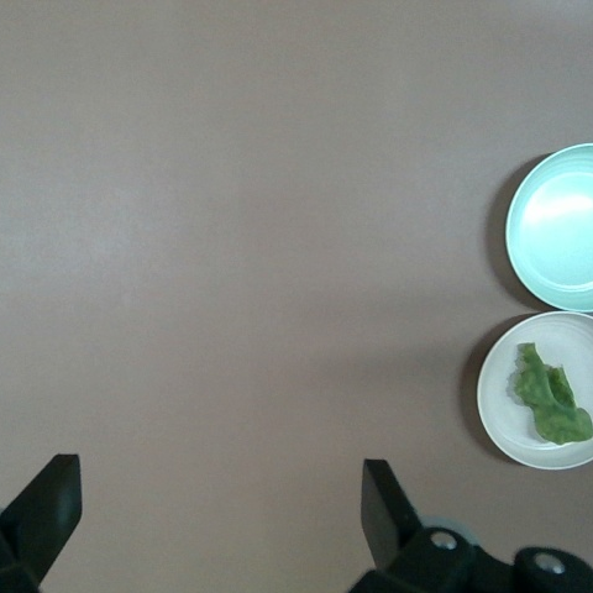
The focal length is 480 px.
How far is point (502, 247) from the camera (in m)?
0.58
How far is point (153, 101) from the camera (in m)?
0.56
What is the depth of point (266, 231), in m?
0.58
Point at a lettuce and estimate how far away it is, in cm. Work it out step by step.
Pixel: (551, 395)
Opposite edges: (517, 346), (573, 441)
Size in the image = √((573 - 517)² + (441 - 346)²) = 110 px
Actual size ≈ 13.5 cm
Depth = focal length × actual size / size in the image = 480 × 13.5 / 110 = 58.9 cm
